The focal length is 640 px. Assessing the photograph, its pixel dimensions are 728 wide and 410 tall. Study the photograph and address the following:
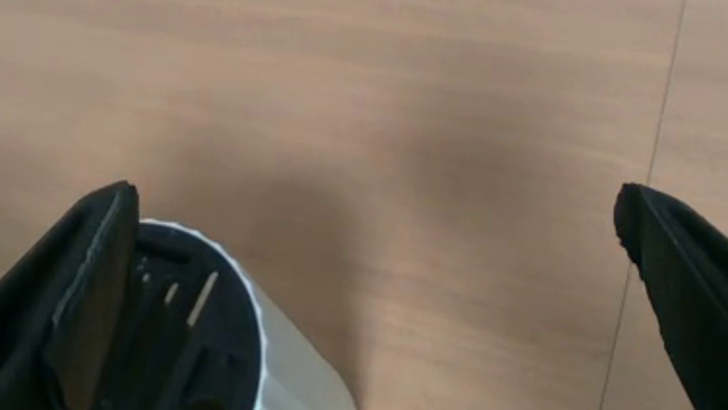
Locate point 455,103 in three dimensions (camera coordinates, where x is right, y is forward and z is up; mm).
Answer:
(77, 547, 87)

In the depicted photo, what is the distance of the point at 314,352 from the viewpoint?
330mm

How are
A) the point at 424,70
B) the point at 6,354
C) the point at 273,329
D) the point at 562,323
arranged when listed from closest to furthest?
the point at 6,354 → the point at 273,329 → the point at 562,323 → the point at 424,70

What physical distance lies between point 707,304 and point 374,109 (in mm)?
474

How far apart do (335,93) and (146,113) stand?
0.610 feet

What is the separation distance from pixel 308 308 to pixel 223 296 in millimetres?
209

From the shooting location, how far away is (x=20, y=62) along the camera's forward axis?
681 millimetres

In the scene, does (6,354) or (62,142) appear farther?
(62,142)

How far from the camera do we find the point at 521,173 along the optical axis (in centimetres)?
50.2

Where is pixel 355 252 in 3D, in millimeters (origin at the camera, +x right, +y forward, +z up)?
(-8, 484, -36)

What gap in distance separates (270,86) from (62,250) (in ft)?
1.689

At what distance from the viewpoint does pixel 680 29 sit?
559 millimetres

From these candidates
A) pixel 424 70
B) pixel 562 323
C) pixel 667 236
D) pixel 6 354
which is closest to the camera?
pixel 6 354

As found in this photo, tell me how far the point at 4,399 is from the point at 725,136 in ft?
1.752

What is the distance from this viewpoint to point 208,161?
55.8 centimetres

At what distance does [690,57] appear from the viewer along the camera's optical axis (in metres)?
0.543

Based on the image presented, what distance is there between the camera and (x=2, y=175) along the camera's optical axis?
0.592 meters

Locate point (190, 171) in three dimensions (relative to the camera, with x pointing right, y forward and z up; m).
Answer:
(-0.153, 0.554, 0.030)

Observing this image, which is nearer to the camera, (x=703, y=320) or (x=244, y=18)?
(x=703, y=320)

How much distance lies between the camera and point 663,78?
0.534 m

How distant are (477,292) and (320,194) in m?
0.150

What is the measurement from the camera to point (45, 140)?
60.6 centimetres
